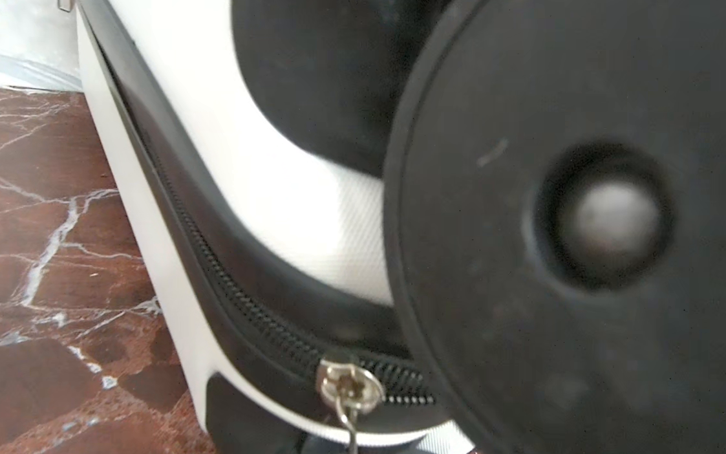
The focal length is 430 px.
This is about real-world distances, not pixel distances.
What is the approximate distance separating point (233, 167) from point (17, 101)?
1.024 ft

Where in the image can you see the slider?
(346, 388)

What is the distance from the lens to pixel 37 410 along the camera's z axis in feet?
0.54

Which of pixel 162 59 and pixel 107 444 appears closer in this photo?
pixel 162 59

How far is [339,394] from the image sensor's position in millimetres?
93

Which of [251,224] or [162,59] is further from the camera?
[162,59]

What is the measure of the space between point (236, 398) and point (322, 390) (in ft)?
0.16

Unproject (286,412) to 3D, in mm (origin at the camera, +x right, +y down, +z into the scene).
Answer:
(-20, 45, 110)

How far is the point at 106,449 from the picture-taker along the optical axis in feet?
0.53

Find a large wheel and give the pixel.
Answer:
(711,200)

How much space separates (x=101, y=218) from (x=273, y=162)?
0.699 ft

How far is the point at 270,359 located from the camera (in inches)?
3.99

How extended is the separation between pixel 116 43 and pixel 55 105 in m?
0.22

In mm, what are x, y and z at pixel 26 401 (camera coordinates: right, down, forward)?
(-131, 64, 164)

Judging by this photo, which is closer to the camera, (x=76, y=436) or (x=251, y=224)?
(x=251, y=224)

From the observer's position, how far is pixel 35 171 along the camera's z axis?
0.26 meters

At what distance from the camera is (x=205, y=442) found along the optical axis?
0.18 m

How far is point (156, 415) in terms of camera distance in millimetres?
178

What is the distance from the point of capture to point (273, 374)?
10.3cm
